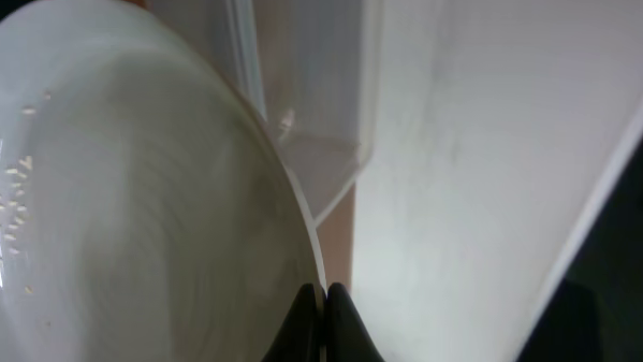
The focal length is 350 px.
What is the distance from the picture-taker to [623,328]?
1.108 metres

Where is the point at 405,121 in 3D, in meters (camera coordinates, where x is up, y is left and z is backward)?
(0.096, -0.137, -0.566)

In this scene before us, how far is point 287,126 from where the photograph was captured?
41.7cm

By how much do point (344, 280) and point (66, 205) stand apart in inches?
27.91

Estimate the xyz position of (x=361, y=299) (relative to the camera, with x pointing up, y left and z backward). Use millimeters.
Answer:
(-302, -102, -891)

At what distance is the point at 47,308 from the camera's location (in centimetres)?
14.5

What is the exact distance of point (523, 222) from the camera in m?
0.548

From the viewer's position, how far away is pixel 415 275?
2.420 ft

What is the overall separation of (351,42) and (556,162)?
0.342 meters

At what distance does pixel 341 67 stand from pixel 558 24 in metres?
0.263

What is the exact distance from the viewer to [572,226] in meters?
0.507

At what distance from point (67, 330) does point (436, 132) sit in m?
0.512

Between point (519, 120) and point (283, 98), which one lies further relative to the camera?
point (519, 120)

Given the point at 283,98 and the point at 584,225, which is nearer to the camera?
the point at 283,98

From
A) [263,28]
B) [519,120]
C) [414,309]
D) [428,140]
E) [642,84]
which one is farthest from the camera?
[414,309]

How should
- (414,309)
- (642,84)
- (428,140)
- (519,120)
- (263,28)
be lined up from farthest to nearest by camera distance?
(414,309) > (428,140) > (519,120) > (642,84) > (263,28)

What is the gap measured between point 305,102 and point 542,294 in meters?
0.527

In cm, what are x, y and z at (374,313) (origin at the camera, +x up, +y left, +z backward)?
(-33.9, -13.5, -89.3)

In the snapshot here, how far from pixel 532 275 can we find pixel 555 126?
27.4 centimetres

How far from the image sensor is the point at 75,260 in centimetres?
14.3

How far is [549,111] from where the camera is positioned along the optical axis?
447 mm

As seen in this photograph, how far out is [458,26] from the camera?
452mm

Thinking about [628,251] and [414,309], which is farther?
[628,251]
